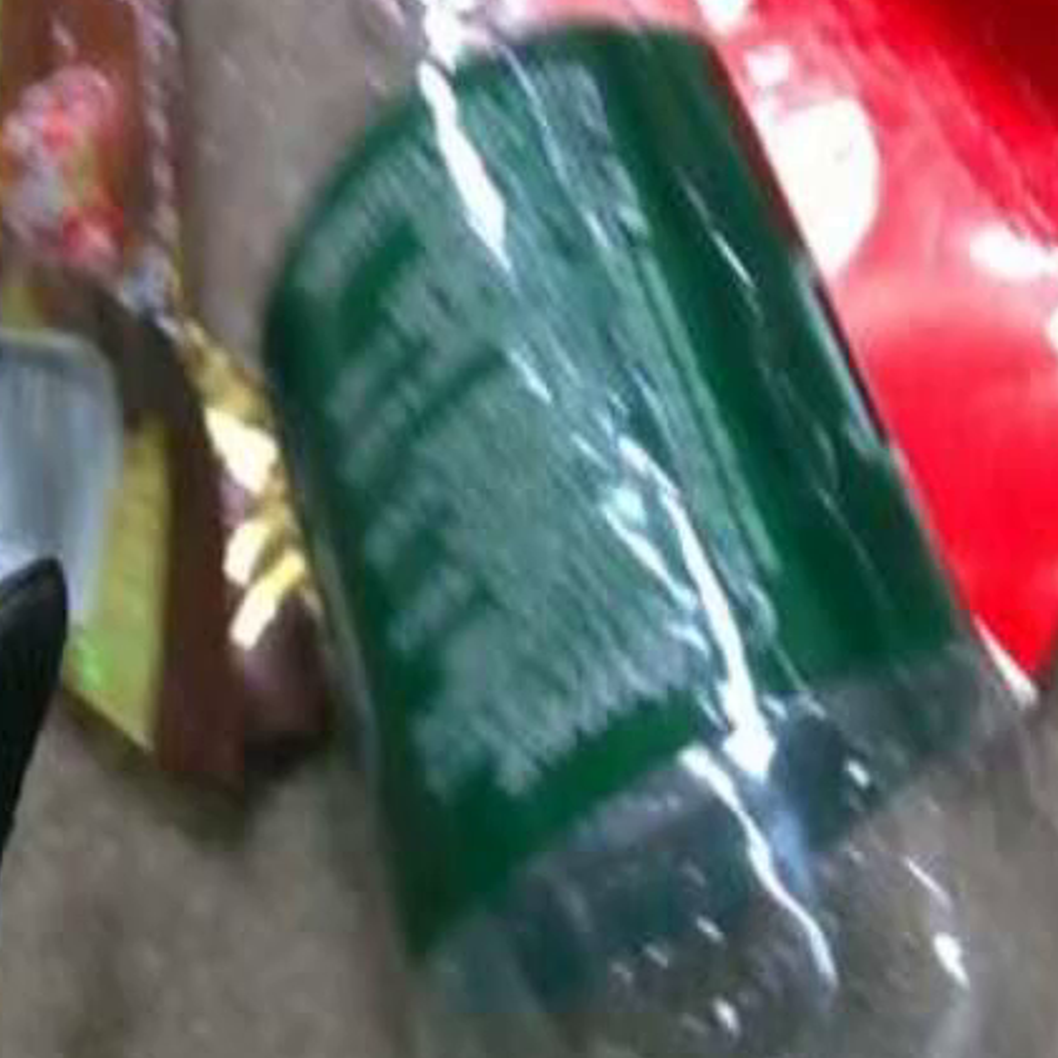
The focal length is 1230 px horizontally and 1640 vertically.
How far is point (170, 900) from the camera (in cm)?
14.5
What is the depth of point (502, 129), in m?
0.11
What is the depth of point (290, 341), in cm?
12.1
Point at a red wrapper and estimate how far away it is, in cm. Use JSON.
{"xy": [1016, 71], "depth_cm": 16.3}
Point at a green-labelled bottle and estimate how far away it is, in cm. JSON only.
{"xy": [590, 527], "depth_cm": 10.0}
